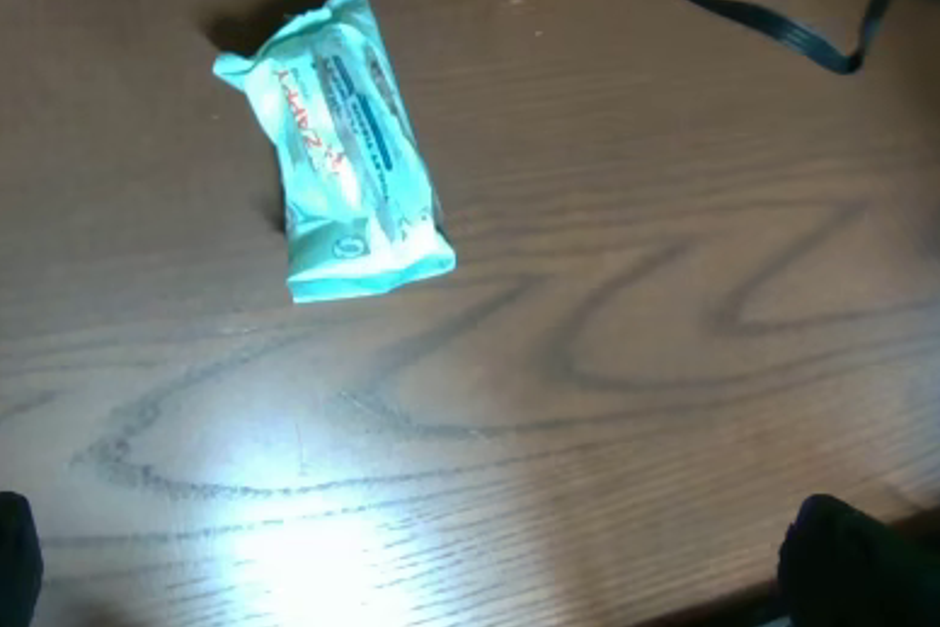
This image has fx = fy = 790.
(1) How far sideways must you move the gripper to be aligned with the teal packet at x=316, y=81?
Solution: Left 34mm.
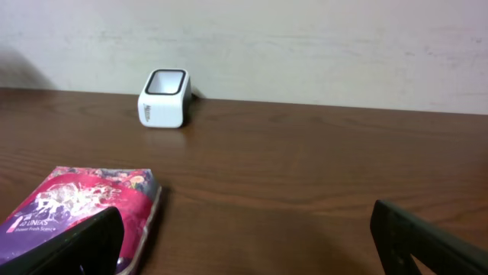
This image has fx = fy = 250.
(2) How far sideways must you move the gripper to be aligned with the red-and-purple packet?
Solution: Left 171mm.
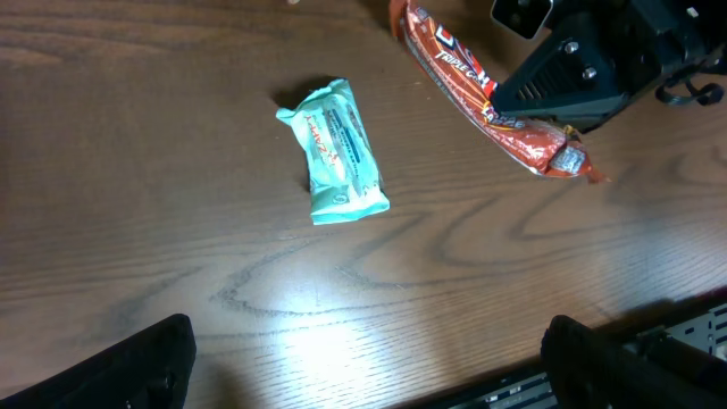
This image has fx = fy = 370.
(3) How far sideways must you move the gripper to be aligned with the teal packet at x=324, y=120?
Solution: Left 34mm.
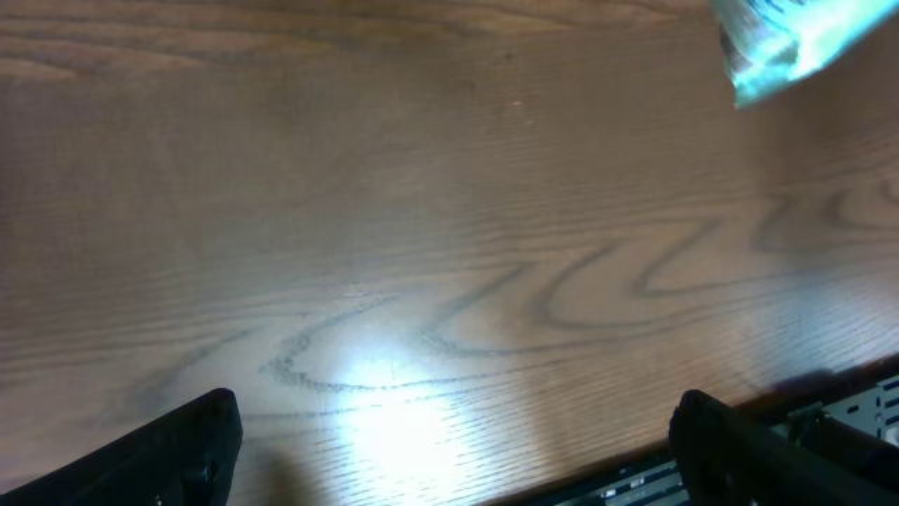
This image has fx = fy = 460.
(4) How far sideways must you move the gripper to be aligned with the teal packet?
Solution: Right 114mm.
